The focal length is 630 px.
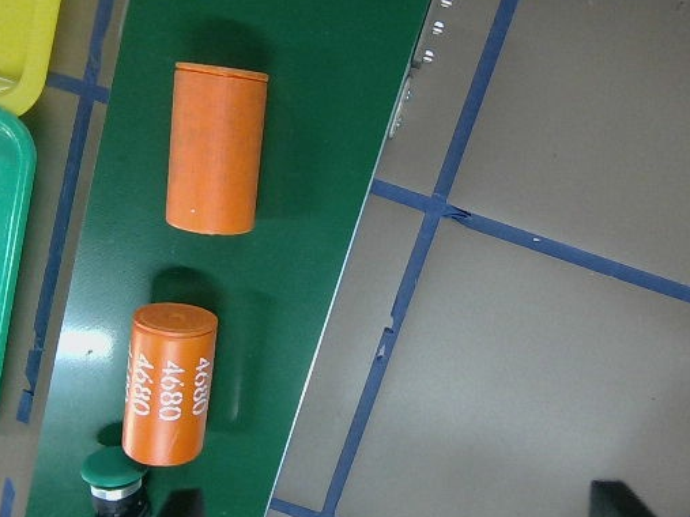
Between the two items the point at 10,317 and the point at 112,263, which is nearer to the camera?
the point at 112,263

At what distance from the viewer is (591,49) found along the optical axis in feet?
1.248

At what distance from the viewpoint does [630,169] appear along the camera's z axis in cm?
39.3

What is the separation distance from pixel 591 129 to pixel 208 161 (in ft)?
0.766

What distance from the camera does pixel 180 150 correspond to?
1.043ft

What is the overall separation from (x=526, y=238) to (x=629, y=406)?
138mm

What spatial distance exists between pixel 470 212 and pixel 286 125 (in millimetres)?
137

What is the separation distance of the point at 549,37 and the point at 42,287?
37.3cm

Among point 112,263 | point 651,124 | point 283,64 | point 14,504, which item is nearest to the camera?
point 283,64

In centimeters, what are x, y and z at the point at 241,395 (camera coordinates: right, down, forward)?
(-6.1, 8.1, 37.2)

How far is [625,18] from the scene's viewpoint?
0.375 metres

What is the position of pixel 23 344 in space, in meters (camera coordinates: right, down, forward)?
(-0.232, 0.062, 0.456)

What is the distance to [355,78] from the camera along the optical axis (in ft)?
1.072

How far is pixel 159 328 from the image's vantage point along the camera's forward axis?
33.6 cm

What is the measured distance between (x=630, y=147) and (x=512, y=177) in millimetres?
73

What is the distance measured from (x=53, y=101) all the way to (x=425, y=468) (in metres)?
0.355

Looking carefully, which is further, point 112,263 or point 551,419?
point 551,419

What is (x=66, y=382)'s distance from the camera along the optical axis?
15.04 inches

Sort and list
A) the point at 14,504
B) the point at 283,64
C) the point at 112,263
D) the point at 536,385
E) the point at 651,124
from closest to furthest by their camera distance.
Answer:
the point at 283,64
the point at 112,263
the point at 651,124
the point at 536,385
the point at 14,504

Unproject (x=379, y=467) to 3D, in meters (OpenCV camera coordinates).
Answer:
(0.024, 0.150, 0.452)

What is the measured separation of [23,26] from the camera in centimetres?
40.4

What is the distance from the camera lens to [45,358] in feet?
1.497

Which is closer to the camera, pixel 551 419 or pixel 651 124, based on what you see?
pixel 651 124
